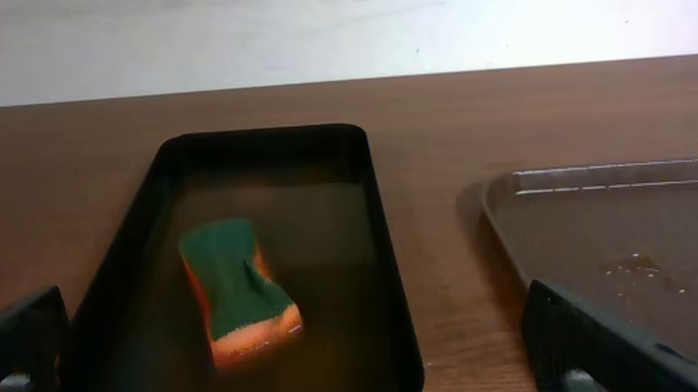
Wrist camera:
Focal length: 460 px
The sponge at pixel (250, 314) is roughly 49 mm across.
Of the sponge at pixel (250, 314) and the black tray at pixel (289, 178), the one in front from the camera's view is the sponge.
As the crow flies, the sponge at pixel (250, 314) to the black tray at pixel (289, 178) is 173 mm.
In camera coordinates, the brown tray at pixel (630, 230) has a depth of 337 mm.
